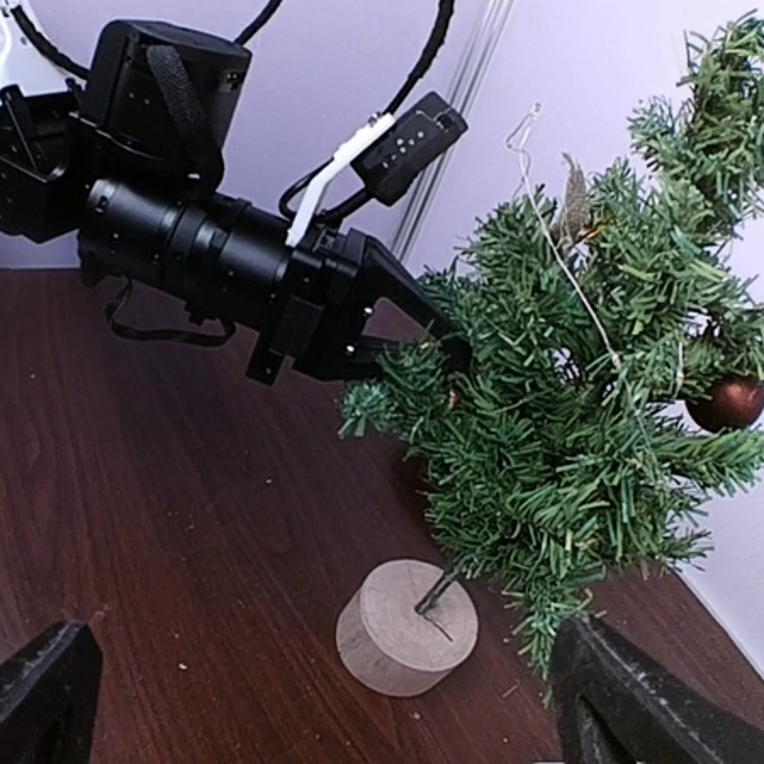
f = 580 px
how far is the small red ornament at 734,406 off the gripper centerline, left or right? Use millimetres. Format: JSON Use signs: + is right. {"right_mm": 186}
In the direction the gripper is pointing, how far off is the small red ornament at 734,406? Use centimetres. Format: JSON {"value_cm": 12.3}
